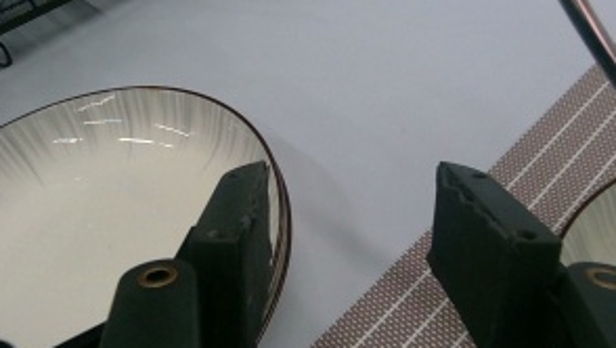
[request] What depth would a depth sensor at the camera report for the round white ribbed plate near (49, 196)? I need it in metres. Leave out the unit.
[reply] 0.225
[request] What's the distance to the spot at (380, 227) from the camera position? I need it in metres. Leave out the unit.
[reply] 0.201
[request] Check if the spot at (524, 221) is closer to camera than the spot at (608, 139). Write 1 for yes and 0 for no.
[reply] 1
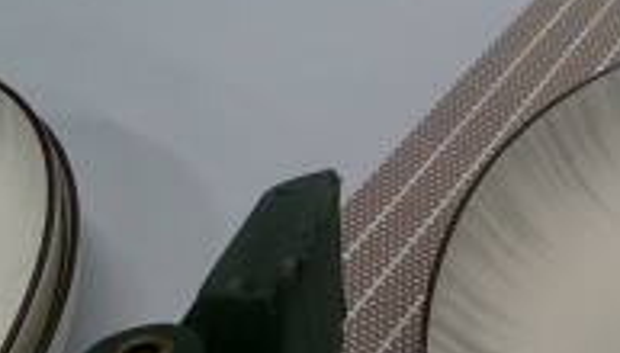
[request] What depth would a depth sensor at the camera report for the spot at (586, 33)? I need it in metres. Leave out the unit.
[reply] 0.225
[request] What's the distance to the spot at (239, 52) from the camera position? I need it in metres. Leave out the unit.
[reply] 0.264
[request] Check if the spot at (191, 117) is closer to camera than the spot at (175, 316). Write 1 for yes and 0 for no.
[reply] 0
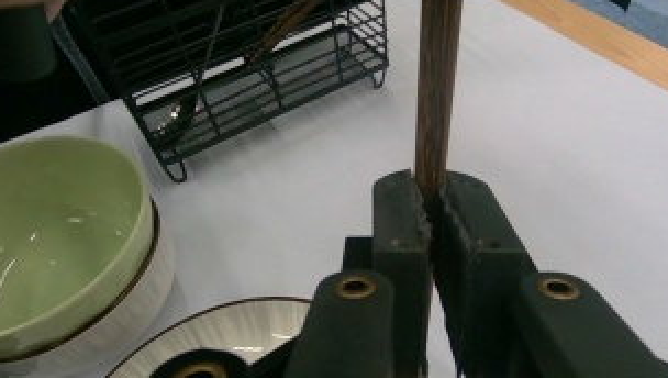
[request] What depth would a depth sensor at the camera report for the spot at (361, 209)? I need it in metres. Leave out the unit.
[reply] 0.337
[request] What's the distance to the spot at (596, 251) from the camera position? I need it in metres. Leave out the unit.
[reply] 0.281
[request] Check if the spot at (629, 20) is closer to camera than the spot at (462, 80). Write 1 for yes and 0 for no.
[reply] 0
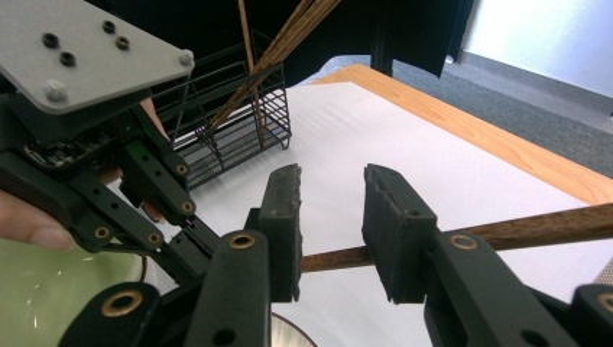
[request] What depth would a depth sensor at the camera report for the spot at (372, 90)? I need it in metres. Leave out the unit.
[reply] 0.553
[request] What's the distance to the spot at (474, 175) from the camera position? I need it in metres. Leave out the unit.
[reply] 0.369
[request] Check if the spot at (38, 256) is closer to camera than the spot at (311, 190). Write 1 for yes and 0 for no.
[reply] 1
